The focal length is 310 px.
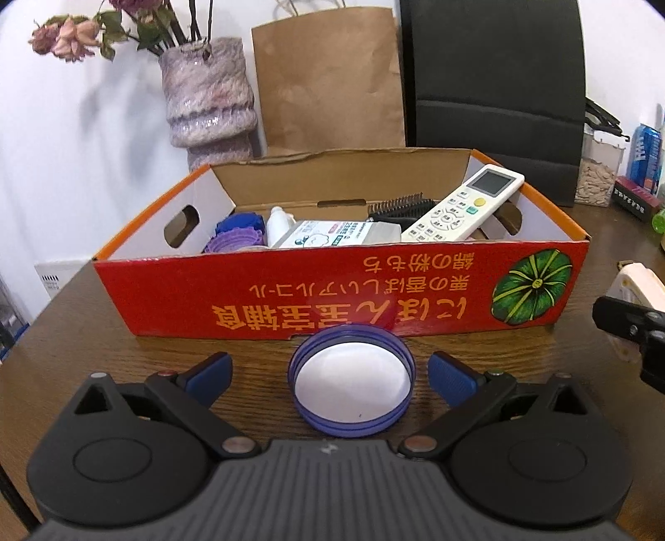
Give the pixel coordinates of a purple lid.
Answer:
[350, 380]

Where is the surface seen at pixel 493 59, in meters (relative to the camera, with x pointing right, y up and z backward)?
(0.197, 0.265, -0.269)

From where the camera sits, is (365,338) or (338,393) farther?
(365,338)

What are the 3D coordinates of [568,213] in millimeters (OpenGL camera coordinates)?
(330, 89, -331)

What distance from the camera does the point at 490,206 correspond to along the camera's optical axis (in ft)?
0.707

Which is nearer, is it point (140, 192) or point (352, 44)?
point (352, 44)

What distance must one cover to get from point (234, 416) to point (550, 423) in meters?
0.149

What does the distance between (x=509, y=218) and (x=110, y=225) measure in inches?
30.88

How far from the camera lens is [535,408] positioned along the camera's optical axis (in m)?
0.066

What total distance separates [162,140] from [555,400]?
0.635 m

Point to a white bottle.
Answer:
(279, 224)

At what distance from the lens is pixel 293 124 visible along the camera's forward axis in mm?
397

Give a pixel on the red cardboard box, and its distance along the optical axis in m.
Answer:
(333,291), 0.166 m

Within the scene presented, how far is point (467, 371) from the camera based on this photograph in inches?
4.14

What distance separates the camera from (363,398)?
0.145 metres

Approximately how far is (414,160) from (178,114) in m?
0.308

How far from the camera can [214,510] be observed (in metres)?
0.038

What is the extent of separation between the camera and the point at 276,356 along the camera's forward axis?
186 mm

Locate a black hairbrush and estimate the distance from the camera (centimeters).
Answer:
[398,205], 30.6 centimeters

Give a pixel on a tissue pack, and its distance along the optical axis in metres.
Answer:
(333,234), 0.213 metres

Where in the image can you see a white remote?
(466, 208)

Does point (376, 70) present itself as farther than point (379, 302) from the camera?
Yes

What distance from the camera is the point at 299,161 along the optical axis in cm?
34.4
